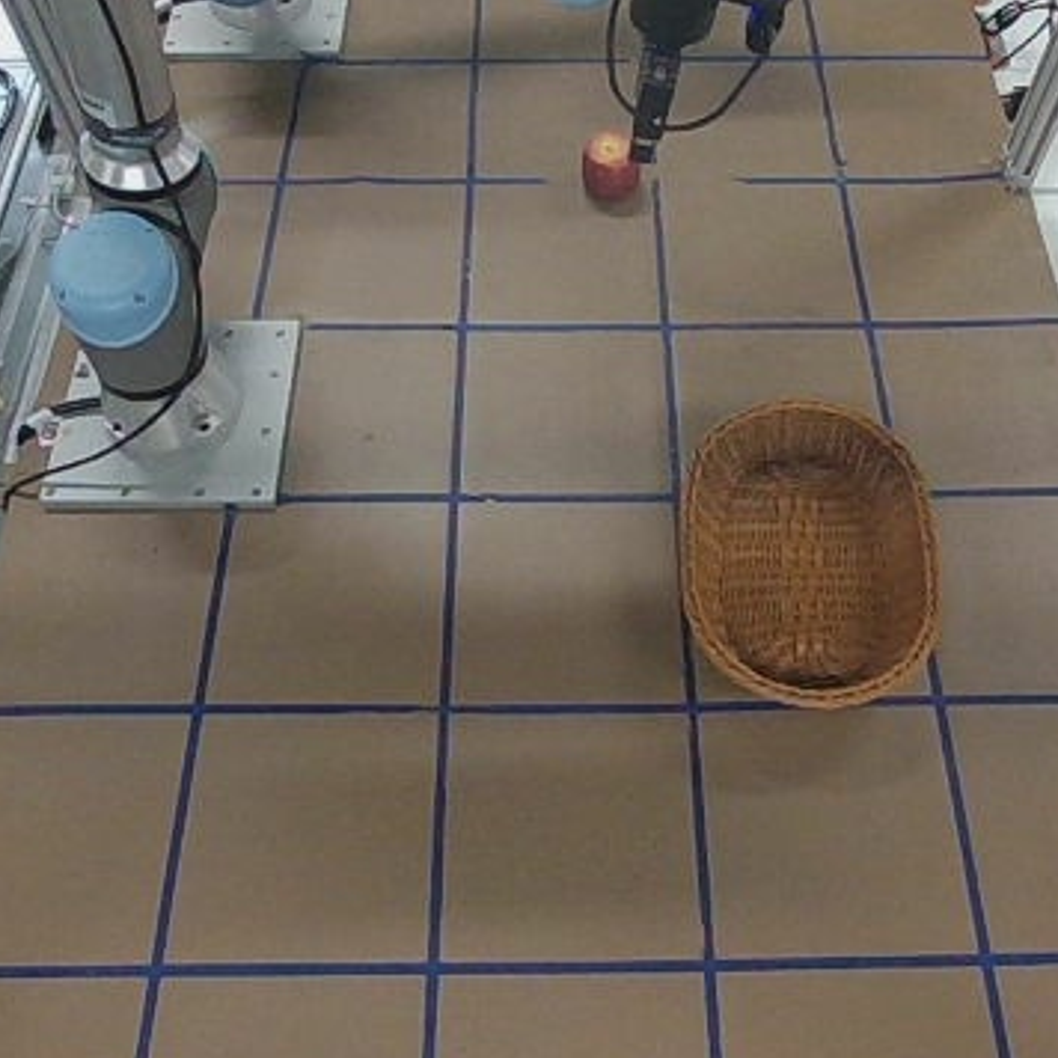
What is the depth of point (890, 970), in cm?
94.1
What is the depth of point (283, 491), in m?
1.185
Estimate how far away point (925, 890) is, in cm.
97.4
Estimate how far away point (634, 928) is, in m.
0.961
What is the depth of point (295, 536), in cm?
115.9
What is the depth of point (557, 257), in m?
1.357
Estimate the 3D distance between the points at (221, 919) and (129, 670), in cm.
27.0
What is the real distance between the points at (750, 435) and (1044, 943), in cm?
55.4
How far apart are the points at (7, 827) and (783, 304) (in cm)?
99.6
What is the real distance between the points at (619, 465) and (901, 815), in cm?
46.2
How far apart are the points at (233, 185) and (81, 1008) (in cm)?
98.4
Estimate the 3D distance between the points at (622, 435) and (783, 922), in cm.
53.9
